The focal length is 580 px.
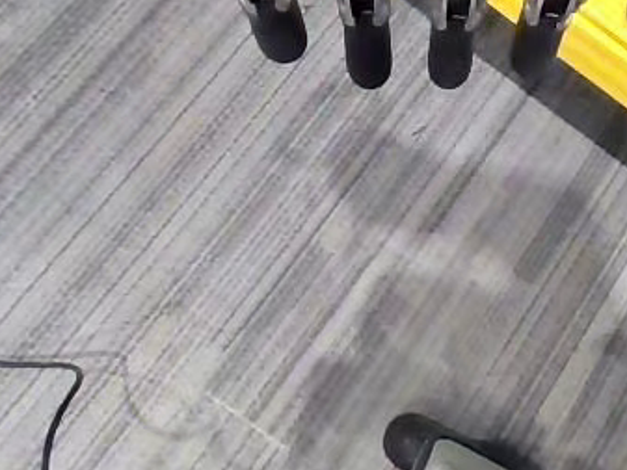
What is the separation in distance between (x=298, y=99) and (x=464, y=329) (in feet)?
1.010

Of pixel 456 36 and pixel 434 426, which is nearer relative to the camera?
pixel 456 36

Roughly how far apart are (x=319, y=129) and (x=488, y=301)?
0.861ft

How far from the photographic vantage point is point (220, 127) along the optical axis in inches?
25.72

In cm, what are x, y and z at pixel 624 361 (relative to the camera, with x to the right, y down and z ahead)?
(32.9, 13.5, 58.6)

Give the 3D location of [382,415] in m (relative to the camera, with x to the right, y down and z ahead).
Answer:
(0.073, 0.187, 0.615)

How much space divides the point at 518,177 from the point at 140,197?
0.405 metres

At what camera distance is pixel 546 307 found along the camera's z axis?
0.600 metres

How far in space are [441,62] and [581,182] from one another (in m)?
0.504

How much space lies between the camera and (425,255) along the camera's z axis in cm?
61.8

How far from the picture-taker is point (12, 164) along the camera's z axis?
26.63 inches

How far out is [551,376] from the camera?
0.593 m

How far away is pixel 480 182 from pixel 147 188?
1.168 ft

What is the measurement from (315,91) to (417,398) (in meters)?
0.348

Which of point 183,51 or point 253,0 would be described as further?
point 183,51

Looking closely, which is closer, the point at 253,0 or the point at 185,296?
the point at 253,0

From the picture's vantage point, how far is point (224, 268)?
63.9 cm

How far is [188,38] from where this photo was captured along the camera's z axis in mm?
669

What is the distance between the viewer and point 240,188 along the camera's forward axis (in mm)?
645

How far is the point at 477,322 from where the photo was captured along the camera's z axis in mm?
606

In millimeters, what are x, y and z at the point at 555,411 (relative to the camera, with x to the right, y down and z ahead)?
(252, 185, 590)
